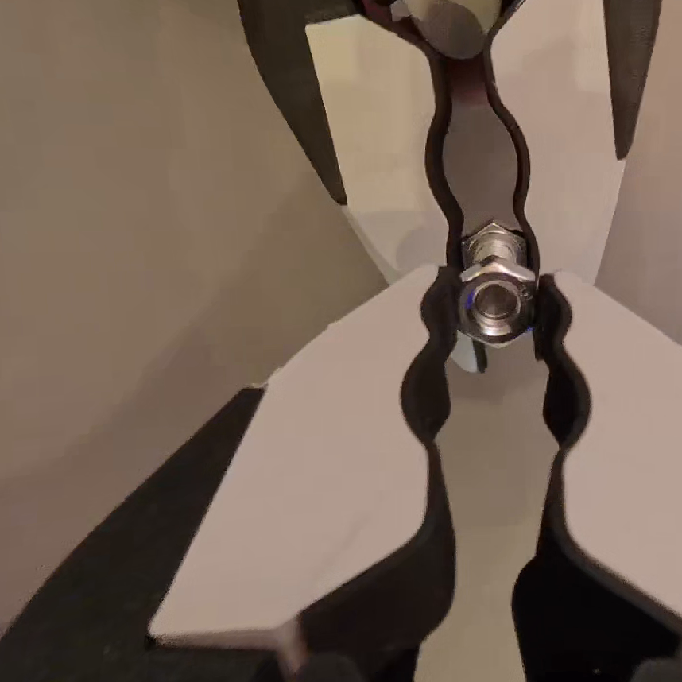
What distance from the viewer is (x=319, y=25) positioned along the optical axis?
0.483ft

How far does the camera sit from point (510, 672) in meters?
0.238

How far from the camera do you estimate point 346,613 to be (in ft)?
0.218

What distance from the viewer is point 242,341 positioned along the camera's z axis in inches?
11.36

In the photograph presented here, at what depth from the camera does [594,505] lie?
0.071m

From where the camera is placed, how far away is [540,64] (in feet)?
0.448

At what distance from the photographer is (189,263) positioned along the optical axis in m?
0.300

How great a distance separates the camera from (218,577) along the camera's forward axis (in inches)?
2.84

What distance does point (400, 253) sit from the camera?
0.522ft
